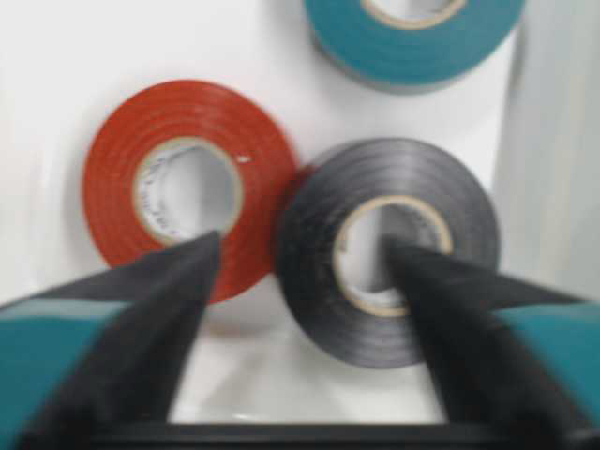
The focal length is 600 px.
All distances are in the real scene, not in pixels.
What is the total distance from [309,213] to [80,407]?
0.094 meters

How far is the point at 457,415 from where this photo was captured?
0.123 m

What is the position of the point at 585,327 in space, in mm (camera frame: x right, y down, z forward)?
(45, 16, 90)

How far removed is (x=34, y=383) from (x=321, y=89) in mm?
142

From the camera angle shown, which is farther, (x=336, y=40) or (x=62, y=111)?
(x=62, y=111)

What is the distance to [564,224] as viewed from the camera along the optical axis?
18.6cm

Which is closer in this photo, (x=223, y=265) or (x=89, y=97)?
(x=223, y=265)

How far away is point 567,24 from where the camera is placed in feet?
0.638

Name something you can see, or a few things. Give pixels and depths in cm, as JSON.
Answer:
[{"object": "black roll", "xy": [314, 239], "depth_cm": 17.3}]

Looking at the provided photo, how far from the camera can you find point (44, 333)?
0.094 m

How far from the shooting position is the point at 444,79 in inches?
7.18

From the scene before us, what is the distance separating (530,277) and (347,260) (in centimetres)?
6.1

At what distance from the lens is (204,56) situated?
208 millimetres

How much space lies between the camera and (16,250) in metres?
0.215

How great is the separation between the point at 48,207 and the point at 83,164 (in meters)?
0.021

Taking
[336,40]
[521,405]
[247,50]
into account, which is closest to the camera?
[521,405]

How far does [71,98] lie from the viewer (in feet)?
0.702

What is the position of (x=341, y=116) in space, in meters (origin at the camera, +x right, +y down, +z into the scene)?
(0.017, -0.036, 0.204)
